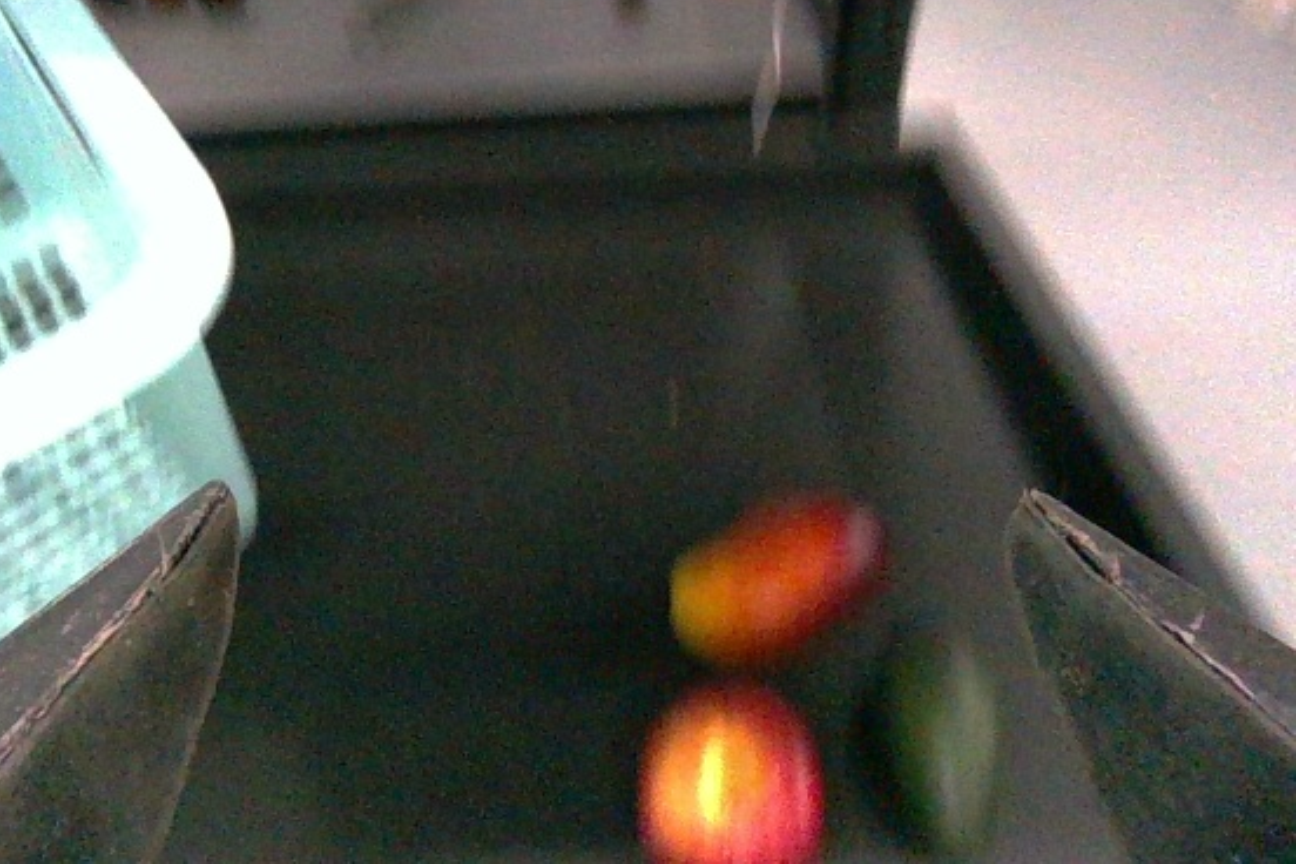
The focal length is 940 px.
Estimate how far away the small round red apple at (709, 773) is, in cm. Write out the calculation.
Physical size ≈ 7.5 cm
Edge pixels: (642, 773), (820, 773)
Size in the image = 820 - 642 = 178 px
Distance from the camera = focal length · physical size / size in the image = 940 · 7.5 / 178 = 39.6 cm
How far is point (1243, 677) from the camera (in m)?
0.071
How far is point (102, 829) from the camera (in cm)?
7.5
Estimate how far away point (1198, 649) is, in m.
0.074
